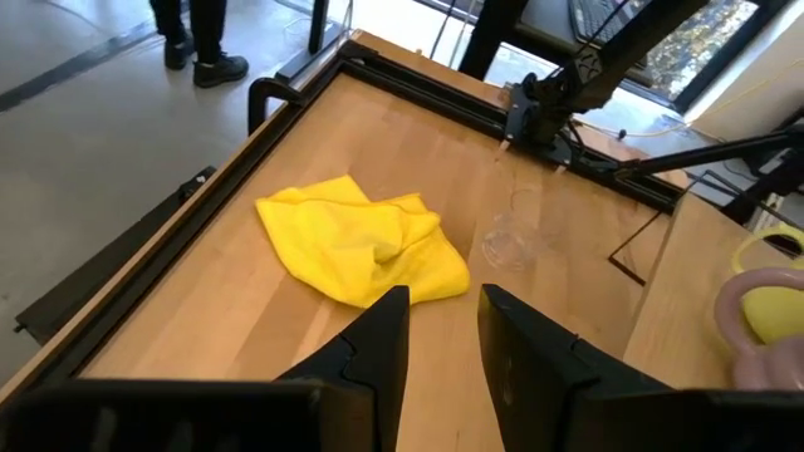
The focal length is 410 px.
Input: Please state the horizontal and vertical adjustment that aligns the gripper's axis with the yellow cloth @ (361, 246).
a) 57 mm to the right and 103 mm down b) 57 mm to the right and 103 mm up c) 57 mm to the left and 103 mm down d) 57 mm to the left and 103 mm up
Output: c
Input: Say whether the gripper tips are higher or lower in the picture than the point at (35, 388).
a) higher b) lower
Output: a
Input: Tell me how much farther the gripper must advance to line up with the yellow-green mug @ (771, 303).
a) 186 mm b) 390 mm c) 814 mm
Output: a
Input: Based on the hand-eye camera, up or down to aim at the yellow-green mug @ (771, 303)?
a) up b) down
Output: b
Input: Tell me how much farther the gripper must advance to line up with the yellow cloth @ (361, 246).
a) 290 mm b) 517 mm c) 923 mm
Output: a
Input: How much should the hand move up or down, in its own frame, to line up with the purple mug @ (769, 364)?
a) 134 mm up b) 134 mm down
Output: b
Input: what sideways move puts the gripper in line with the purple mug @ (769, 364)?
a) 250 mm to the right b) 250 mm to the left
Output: a
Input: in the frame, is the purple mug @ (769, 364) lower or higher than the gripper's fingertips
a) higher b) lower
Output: b
